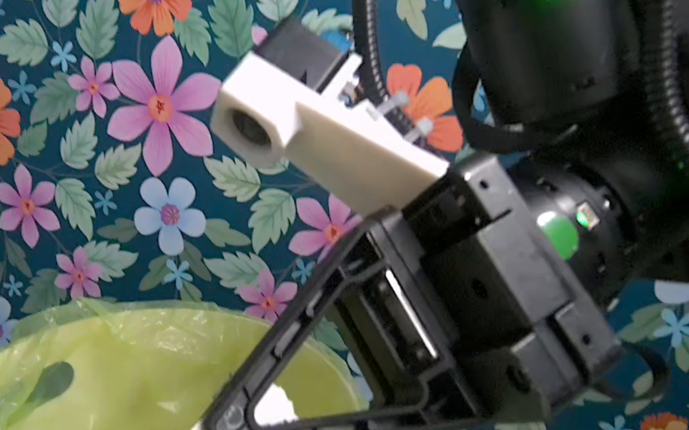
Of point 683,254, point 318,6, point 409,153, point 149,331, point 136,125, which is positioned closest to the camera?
point 409,153

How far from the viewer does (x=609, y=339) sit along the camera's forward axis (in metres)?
0.157

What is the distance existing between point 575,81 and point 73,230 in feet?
1.883

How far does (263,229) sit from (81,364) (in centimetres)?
24.5

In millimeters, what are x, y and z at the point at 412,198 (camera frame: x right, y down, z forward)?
(21, -6, 194)

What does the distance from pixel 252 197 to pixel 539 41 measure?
0.417 meters

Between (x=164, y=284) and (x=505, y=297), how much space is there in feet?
1.723

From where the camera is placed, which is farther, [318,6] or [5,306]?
[5,306]

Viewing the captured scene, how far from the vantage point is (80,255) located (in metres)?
0.609

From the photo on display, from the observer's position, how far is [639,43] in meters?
0.200

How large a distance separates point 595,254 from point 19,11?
0.613 m

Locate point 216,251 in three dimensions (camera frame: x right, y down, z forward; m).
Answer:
(-0.150, 0.039, 0.599)

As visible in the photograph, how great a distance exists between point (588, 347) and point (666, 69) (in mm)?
94

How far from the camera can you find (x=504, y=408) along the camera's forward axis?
0.163 meters

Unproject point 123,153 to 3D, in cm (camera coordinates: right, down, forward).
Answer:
(-25.6, -6.6, 57.7)

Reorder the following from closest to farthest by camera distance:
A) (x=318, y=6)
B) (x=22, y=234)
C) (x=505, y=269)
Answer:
1. (x=505, y=269)
2. (x=318, y=6)
3. (x=22, y=234)

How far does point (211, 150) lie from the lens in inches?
22.48

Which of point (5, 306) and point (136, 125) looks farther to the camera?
point (5, 306)

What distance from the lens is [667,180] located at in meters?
0.209

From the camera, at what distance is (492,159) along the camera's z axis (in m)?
0.163

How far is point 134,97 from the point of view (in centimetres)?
56.1

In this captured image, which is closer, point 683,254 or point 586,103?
point 586,103

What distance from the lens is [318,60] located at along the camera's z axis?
0.655ft
